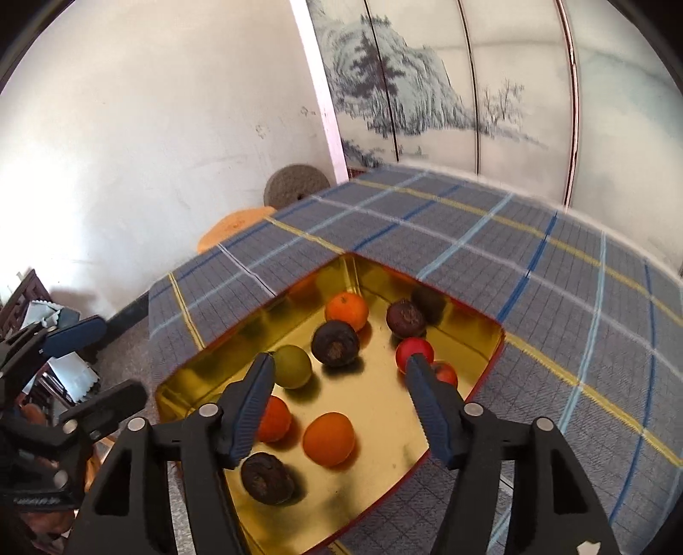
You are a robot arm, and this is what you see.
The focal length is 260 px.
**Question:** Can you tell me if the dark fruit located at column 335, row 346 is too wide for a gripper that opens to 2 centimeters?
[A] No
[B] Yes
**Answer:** B

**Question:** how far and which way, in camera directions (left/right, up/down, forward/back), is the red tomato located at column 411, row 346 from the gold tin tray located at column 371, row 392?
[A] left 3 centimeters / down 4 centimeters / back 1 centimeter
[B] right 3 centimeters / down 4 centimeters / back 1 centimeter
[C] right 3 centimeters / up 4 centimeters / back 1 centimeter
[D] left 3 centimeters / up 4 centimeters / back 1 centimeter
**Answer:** C

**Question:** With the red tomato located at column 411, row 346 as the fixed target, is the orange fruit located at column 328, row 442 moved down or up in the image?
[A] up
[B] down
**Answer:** A

